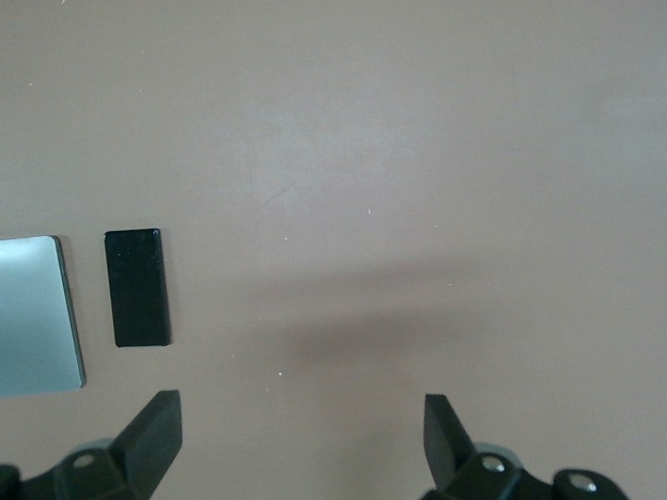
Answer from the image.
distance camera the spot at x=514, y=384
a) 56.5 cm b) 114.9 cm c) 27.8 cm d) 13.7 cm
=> a) 56.5 cm
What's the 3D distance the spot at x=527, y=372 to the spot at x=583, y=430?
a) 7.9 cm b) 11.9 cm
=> b) 11.9 cm
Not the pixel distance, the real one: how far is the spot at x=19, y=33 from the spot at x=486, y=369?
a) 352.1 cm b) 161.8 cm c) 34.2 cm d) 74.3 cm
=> d) 74.3 cm
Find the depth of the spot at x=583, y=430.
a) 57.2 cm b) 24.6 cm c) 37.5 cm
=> a) 57.2 cm
